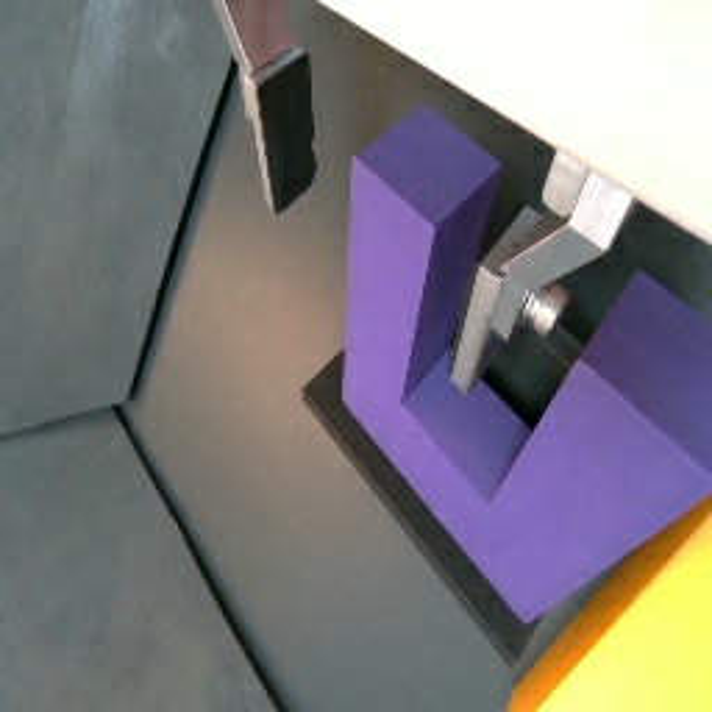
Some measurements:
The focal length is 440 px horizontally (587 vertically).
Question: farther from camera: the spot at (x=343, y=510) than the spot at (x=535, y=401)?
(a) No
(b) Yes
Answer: (b) Yes

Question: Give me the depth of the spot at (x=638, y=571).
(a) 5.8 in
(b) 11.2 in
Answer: (a) 5.8 in

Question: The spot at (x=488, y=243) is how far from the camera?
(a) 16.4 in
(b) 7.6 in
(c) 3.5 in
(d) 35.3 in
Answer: (b) 7.6 in

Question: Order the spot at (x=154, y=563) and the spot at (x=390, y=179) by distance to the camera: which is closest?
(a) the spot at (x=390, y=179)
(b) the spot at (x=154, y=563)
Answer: (a) the spot at (x=390, y=179)

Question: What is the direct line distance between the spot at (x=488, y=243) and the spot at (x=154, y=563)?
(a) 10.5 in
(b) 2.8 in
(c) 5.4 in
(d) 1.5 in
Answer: (a) 10.5 in

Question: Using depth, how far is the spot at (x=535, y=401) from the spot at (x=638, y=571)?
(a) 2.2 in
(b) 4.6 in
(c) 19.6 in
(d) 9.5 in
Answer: (a) 2.2 in

